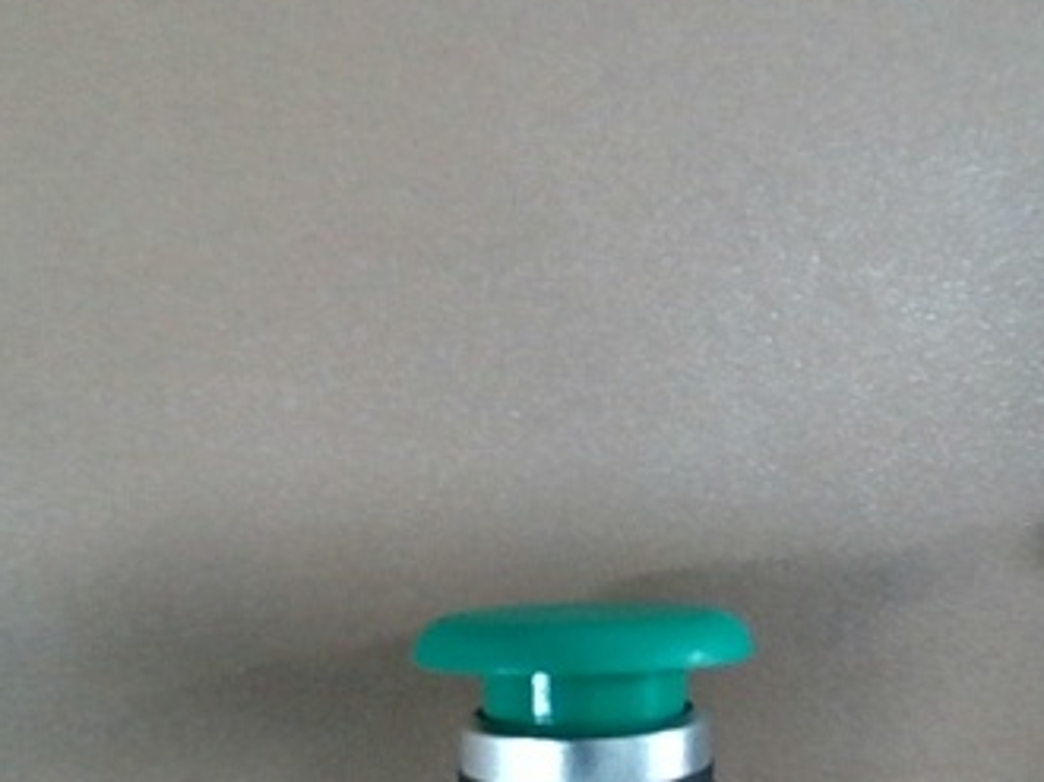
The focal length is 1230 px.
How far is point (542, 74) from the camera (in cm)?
16.1
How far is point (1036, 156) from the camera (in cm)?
16.3
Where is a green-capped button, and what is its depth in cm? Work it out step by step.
Location: (567, 669)
Endpoints: (583, 606), (583, 736)
Span in pixels = 736 − 606 = 130 px
Physical span ≈ 1.4 cm
Distance from the camera = focal length × physical span / span in pixels = 1230 × 1.4 / 130 = 13.2 cm
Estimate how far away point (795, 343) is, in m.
0.165
